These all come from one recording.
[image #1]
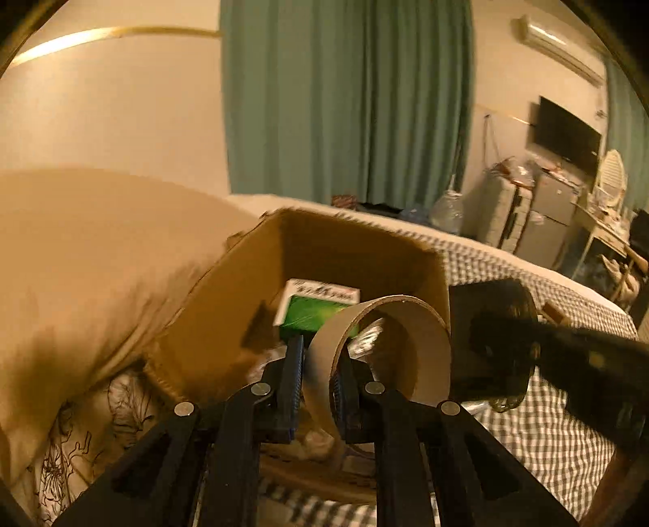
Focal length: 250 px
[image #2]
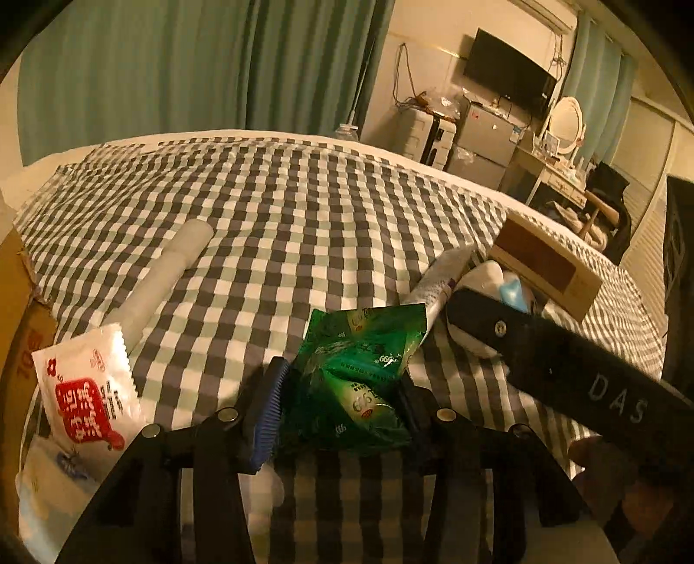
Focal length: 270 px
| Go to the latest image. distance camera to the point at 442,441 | 6.4 centimeters |
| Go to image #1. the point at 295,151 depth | 106.1 centimeters |
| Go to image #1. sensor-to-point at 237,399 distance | 7.0 centimeters |
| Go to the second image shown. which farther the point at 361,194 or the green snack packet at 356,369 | The point at 361,194 |
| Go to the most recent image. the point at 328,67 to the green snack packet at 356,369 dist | 192.1 centimeters |
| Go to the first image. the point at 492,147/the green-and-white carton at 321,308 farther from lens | The point at 492,147 |
